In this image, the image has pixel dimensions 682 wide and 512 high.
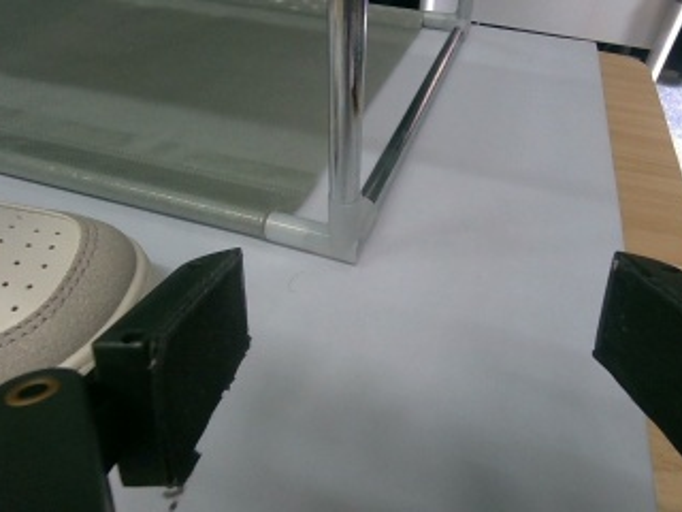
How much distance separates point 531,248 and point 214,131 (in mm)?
162

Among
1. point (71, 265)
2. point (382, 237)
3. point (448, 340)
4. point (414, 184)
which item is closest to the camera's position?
point (71, 265)

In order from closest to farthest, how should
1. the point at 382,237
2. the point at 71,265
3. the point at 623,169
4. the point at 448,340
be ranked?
the point at 71,265 → the point at 448,340 → the point at 382,237 → the point at 623,169

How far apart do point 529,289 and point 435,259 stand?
36 mm

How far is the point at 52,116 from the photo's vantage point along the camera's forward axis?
24.4cm

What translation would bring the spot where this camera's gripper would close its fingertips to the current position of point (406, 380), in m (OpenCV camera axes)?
(0.002, 0.031, 0.025)

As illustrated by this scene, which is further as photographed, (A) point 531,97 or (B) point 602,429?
(A) point 531,97

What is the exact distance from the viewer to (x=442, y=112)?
0.851 feet

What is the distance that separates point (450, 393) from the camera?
0.133 meters

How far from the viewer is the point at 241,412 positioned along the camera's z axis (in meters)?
0.130

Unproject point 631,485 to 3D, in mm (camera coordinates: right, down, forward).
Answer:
(75, 59, 114)

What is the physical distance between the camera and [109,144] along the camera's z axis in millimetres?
227

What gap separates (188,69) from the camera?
290mm

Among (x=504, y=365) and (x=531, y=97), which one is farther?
(x=531, y=97)

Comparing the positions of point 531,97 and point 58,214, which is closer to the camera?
point 58,214

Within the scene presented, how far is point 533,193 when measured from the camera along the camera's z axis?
20.5cm

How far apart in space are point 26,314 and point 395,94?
0.718 feet

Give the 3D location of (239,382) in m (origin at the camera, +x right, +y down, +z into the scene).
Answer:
(-0.029, 0.037, 0.137)

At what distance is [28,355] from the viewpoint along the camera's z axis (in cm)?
11.2

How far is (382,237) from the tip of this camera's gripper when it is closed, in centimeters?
7.2

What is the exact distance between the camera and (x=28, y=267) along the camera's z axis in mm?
119

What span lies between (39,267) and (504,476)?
5.05 inches

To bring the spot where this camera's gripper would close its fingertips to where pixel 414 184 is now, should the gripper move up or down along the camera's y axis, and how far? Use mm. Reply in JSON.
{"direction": "up", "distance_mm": 39}

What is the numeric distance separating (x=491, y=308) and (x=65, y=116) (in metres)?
0.228

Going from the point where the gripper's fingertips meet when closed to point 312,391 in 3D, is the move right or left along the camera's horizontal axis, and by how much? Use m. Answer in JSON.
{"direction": "left", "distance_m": 0.026}

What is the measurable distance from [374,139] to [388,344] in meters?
0.124

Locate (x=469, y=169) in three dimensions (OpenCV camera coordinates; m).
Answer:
(0.062, -0.041, 0.217)
